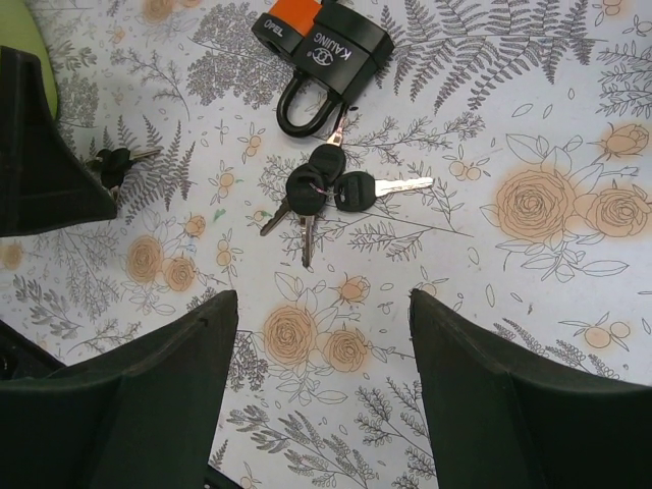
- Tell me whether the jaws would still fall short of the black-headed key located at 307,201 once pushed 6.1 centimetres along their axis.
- Yes
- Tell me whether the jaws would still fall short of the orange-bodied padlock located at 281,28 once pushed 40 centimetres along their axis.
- No
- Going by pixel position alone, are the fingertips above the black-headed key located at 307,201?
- No.
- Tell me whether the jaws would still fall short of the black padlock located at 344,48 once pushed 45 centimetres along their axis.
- No
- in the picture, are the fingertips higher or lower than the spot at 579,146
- Lower.
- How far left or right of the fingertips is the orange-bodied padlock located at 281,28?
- 3.1 centimetres to the left.
